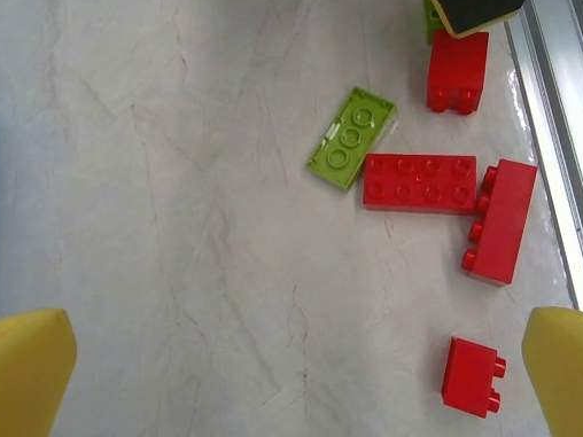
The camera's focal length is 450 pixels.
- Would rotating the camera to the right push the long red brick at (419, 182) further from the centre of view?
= no
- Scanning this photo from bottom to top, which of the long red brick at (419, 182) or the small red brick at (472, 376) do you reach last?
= the long red brick
